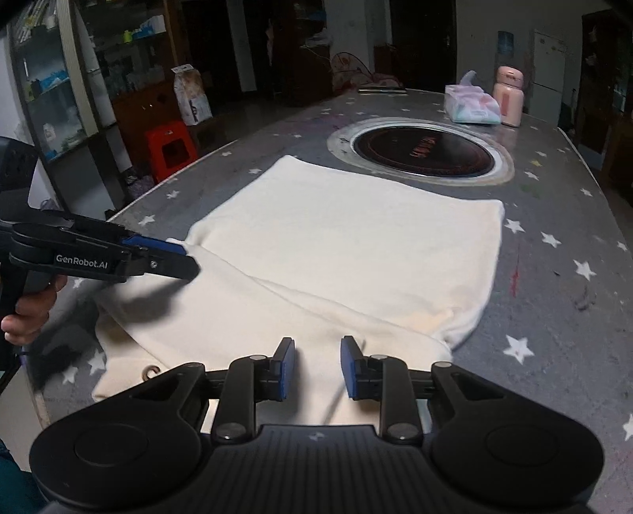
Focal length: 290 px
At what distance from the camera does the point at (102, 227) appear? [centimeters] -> 19.9 centimeters
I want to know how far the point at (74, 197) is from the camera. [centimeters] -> 132.7 centimeters
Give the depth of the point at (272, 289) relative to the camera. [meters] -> 0.212 meters
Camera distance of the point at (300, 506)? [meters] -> 0.036 meters
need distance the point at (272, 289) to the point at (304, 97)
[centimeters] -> 402.7 centimeters
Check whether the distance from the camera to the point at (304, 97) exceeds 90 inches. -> yes
